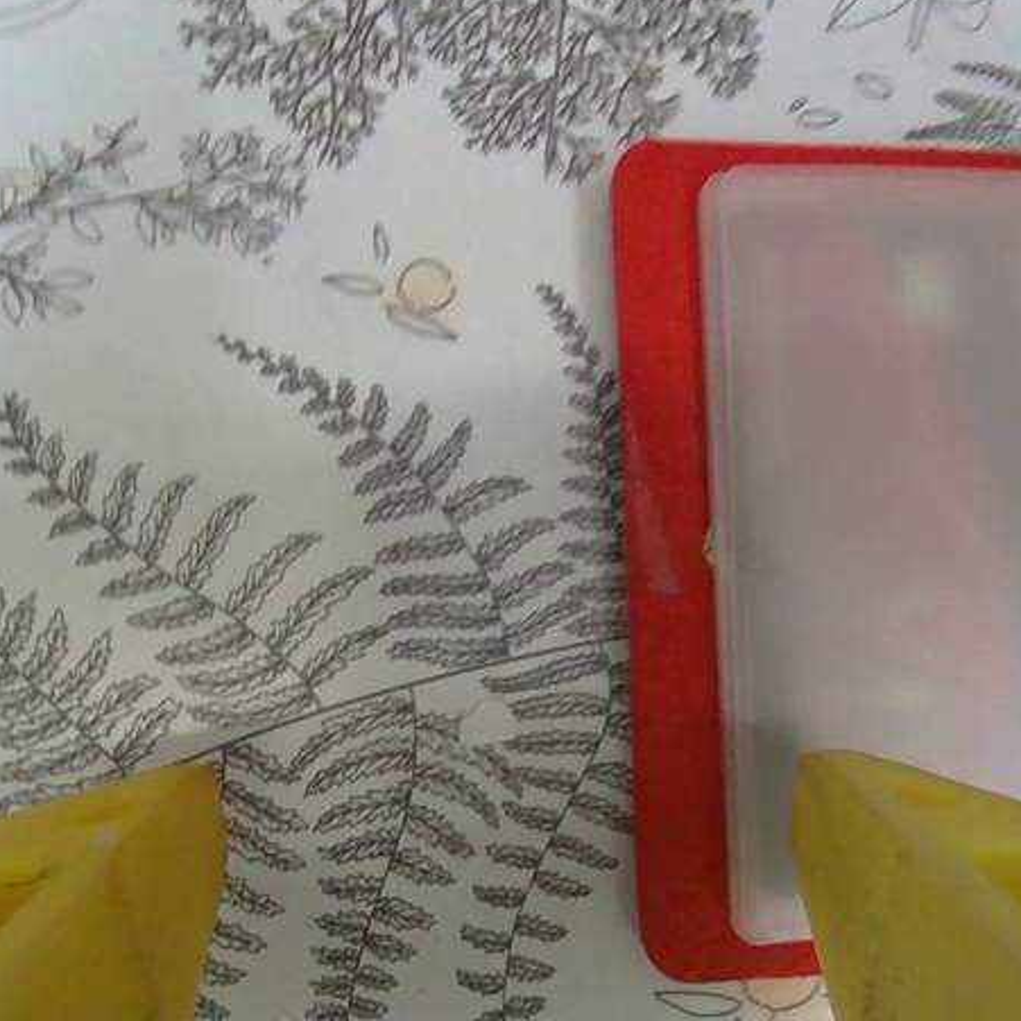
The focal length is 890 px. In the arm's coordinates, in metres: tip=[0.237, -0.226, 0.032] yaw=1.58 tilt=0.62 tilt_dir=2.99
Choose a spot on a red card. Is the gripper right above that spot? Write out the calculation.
Red card: pixel (682, 884)
Going straight down, the gripper lands at: (492, 771)
Error right in the picture ~ 0.024 m
Error up in the picture ~ -0.014 m
Picture right, in the arm's axes = (cos(yaw), sin(yaw)) = (cos(1.58), sin(1.58)) = (-0.009, 1.000)
Picture up, in the arm's axes = (-sin(yaw), cos(yaw)) = (-1.000, -0.009)
Move = error right * picture right + error up * picture up = 0.024 * (-0.009, 1.000) + (-0.014) * (-1.000, -0.009) = (0.014, 0.024) m
Target = tip + move = (0.237, -0.226) + (0.014, 0.024) = (0.251, -0.202) m
Length of the move = sqrt(0.014**2 + 0.024**2) = 0.028 m
Lined up (within 0.02 m)? 0.028 >= 0.02, so no
